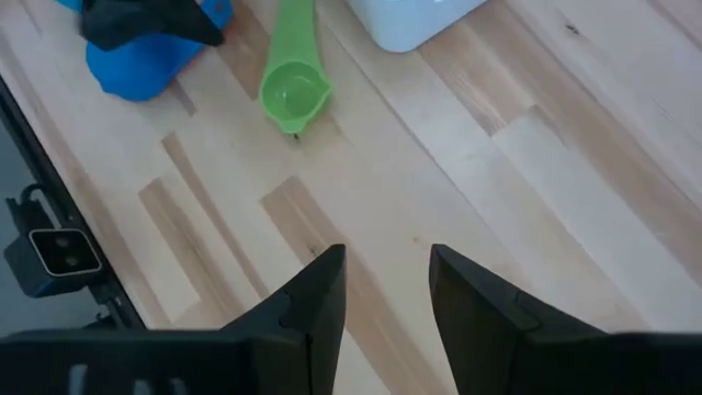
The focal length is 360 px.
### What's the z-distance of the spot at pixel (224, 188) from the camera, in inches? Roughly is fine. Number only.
12

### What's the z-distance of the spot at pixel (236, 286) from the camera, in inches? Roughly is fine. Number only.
11

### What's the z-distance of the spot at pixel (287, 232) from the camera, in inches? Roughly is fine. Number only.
11

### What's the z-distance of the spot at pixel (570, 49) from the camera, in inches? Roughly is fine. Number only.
10

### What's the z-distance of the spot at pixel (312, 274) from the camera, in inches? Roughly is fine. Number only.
3

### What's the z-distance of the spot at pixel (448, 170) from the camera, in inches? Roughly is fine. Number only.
11

